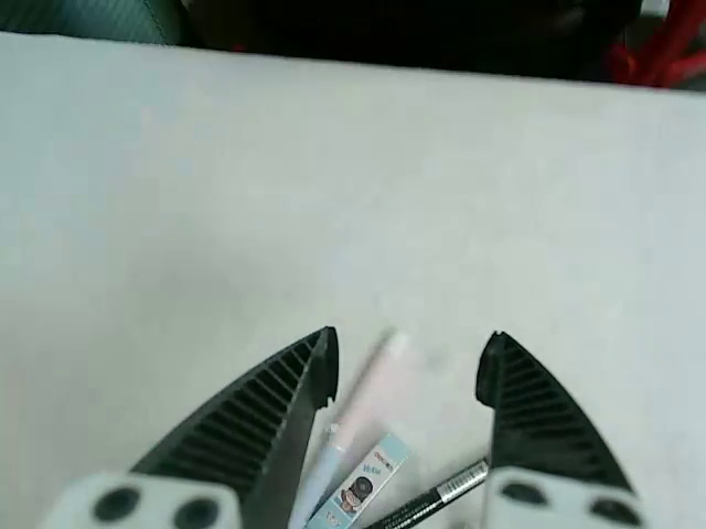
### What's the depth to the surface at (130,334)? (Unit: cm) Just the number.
29.6

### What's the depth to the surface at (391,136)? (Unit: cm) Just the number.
33.3

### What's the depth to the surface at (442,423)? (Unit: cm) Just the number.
26.8

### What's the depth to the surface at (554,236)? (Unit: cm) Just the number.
30.1

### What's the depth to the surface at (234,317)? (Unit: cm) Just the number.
29.5

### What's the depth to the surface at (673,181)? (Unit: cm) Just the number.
31.0

